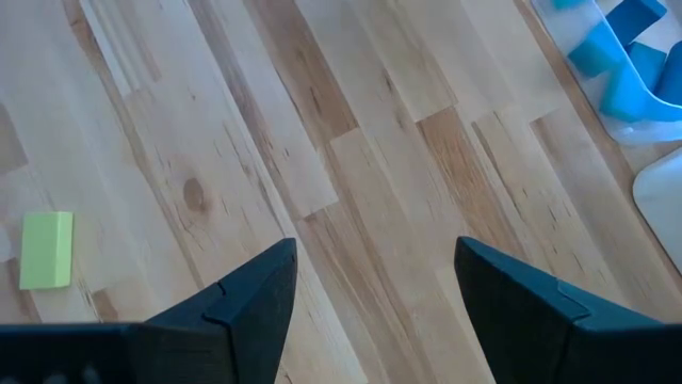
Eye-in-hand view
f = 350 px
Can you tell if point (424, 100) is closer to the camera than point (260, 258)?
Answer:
no
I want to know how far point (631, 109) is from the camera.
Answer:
roughly 27.1 cm
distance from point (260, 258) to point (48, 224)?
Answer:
roughly 28.9 cm
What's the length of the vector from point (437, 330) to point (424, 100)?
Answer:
roughly 19.7 cm
